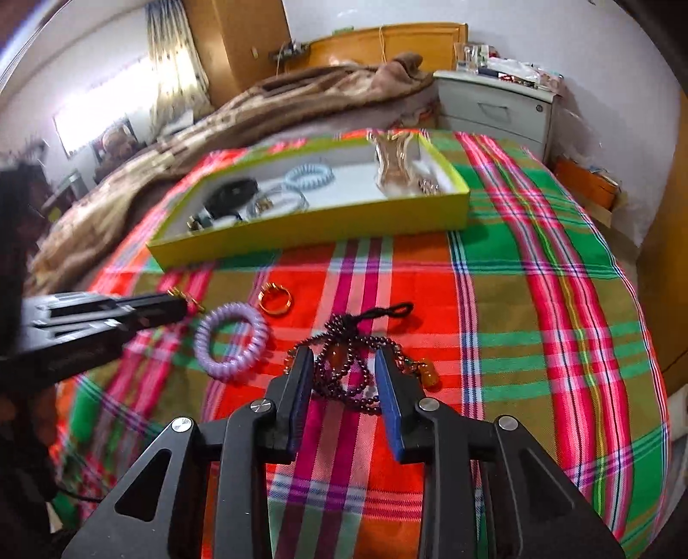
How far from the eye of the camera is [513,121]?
554mm

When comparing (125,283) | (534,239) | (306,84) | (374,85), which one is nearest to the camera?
(534,239)

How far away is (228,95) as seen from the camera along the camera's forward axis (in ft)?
5.118

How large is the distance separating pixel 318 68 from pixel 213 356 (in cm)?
150.7

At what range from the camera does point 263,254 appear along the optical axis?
20.1 cm

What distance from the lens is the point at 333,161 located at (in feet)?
0.927

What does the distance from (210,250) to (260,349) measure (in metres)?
0.107

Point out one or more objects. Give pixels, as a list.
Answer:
- dark bead bracelet (353, 366)
- curtained window (168, 77)

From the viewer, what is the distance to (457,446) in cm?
5.7

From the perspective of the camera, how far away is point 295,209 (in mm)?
232

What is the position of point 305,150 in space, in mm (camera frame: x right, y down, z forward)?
(-43, -161, 276)

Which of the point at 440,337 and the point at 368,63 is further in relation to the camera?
the point at 368,63

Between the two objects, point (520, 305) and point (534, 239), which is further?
point (534, 239)

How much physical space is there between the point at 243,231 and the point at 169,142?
56.17 inches

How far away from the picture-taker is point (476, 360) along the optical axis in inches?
4.80

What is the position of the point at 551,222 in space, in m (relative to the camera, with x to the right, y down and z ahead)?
(0.186, -0.059, 0.176)

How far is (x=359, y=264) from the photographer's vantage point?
17.9 centimetres

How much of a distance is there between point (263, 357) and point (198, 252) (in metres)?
0.117
